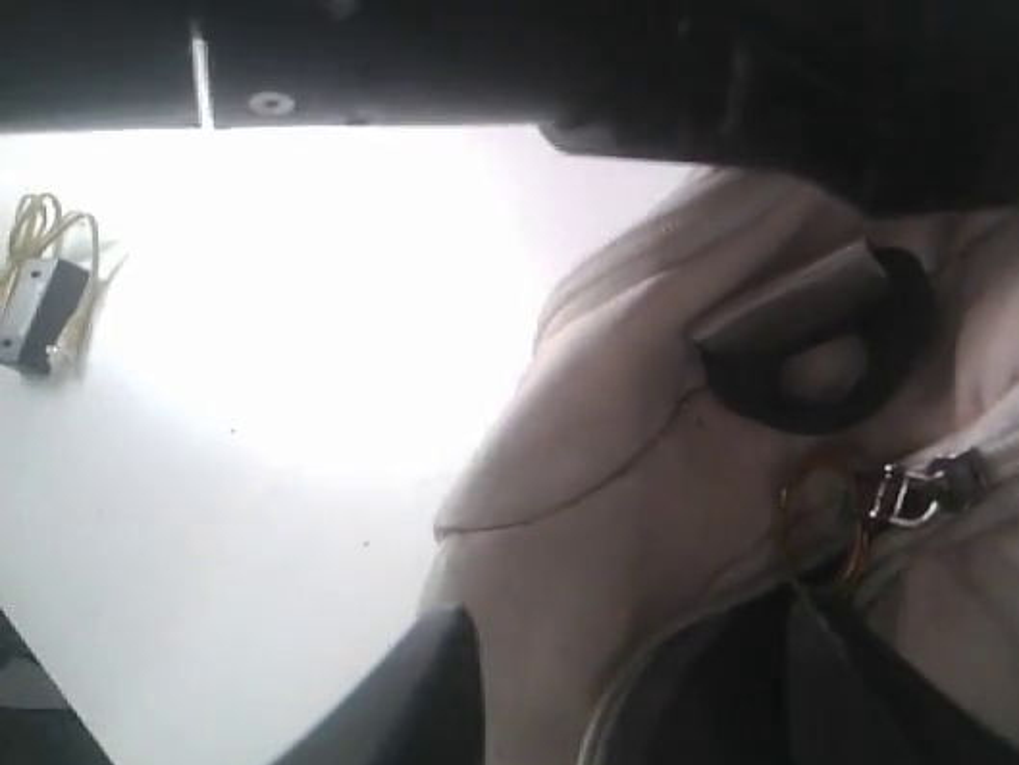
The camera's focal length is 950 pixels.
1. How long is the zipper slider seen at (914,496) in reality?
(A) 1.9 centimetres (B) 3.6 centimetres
(A)
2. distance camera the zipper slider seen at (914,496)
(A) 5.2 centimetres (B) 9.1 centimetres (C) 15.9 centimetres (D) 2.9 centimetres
(C)
